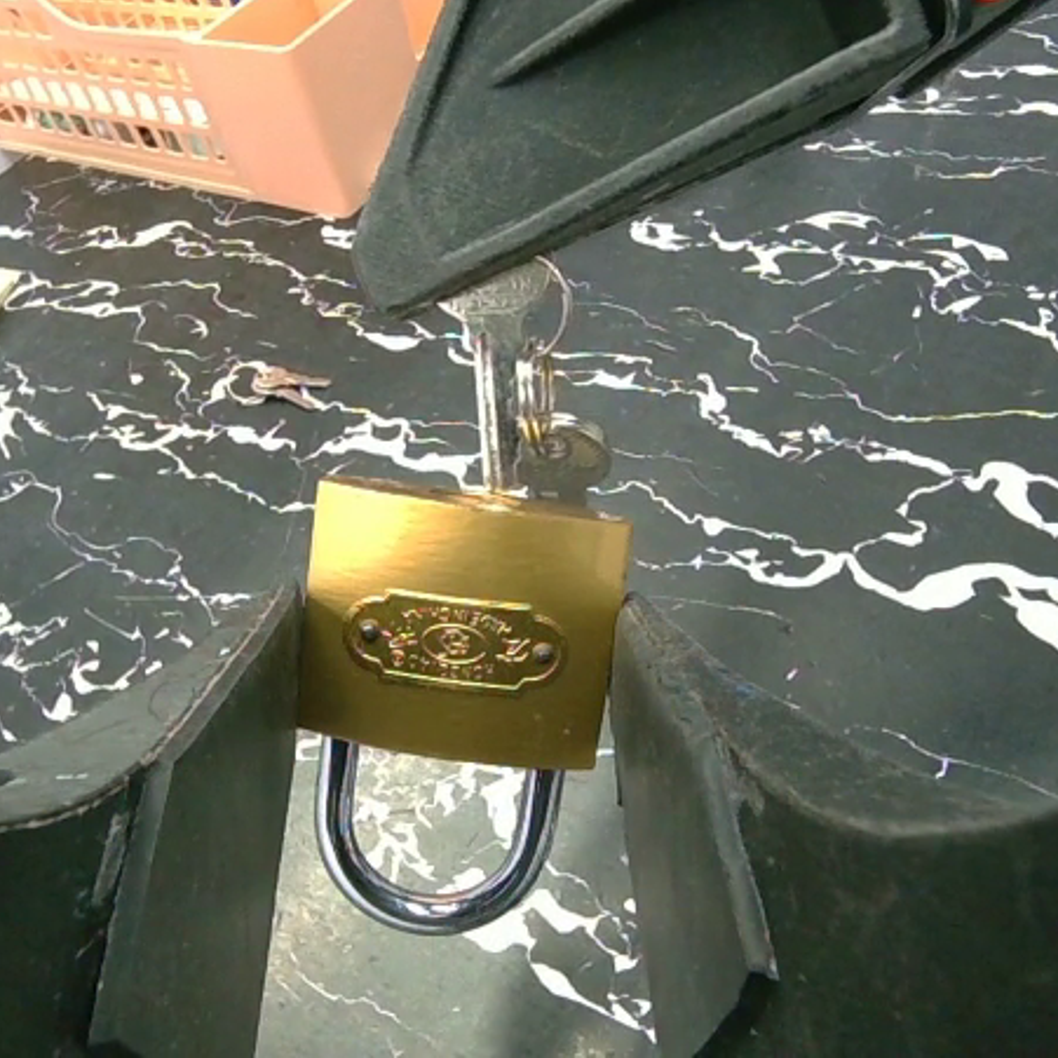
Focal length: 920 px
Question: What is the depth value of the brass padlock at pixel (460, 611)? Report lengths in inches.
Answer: The camera is 5.3 in from the brass padlock at pixel (460, 611).

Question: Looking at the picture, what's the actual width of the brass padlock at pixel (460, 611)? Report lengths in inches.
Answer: That'd be about 1.8 in.

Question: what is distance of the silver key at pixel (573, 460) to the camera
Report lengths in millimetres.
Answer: 151 mm, roughly.

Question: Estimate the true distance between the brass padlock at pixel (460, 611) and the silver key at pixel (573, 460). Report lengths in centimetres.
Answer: About 3.4 cm, straight-line.

